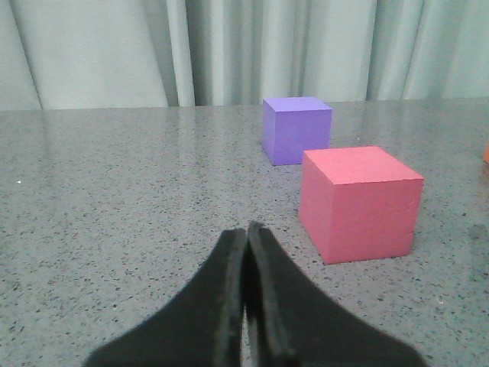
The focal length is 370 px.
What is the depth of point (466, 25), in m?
0.678
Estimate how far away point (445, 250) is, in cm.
26.5
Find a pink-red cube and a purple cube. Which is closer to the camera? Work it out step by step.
Pink-red cube: at (361, 195), depth ≈ 23.2 cm
Purple cube: at (296, 121), depth ≈ 38.5 cm
Depths: 23.2 < 38.5
Answer: pink-red cube
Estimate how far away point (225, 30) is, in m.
0.613
